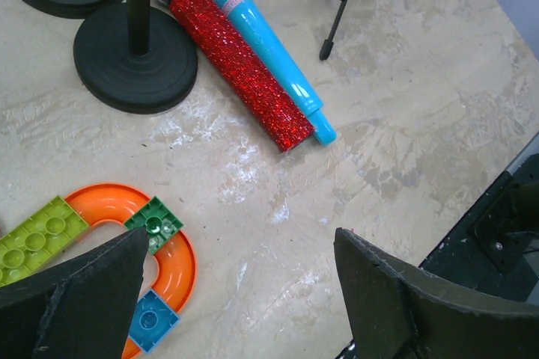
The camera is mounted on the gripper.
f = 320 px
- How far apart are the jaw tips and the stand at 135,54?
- Approx. 22.4 centimetres
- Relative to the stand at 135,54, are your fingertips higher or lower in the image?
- Lower
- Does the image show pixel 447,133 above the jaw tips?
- Yes
